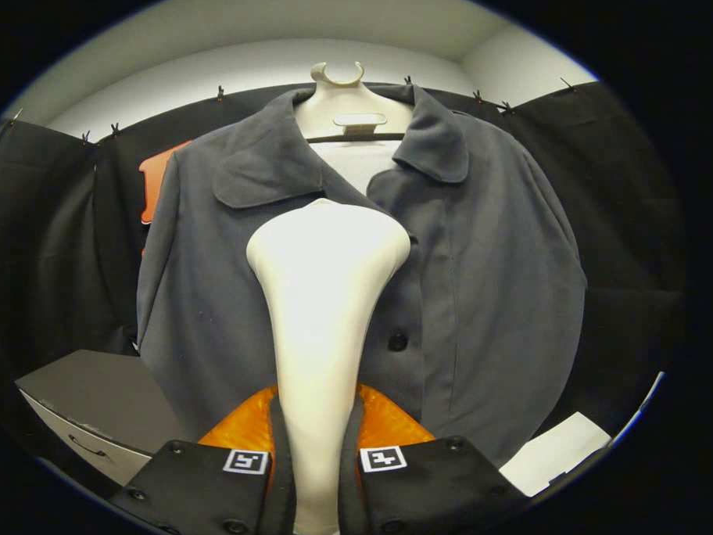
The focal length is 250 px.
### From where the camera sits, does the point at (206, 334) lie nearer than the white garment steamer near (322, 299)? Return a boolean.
false

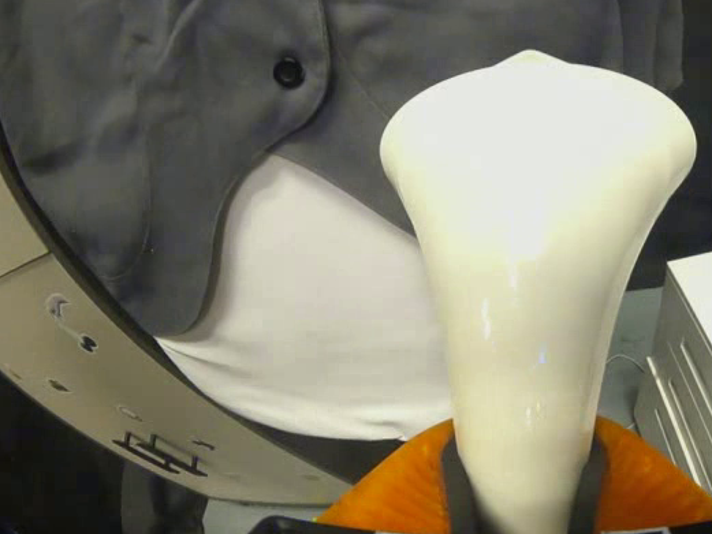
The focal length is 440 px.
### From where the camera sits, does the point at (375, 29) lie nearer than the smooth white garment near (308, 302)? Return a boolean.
true

